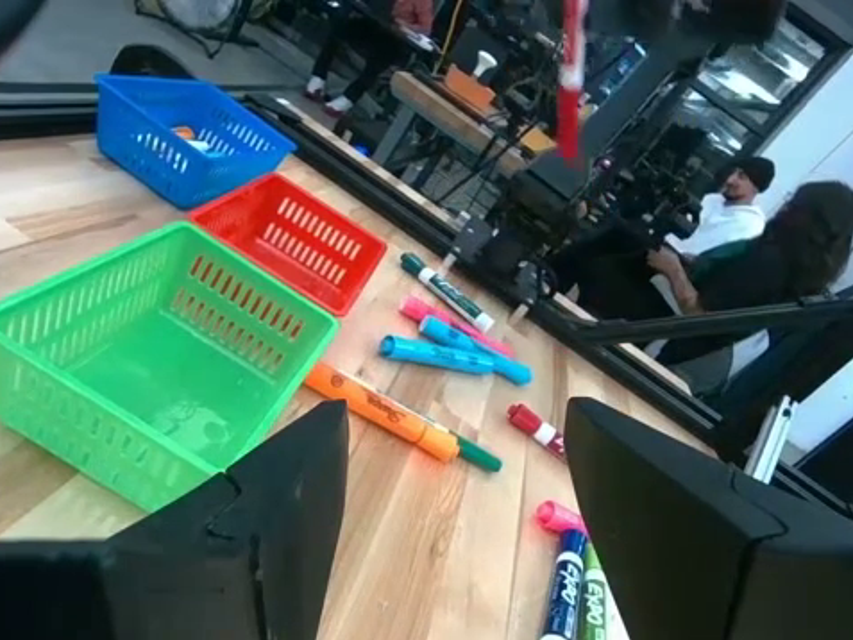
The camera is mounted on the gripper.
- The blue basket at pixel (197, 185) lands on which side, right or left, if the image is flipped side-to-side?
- right
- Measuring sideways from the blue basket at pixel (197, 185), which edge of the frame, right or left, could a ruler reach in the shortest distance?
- left
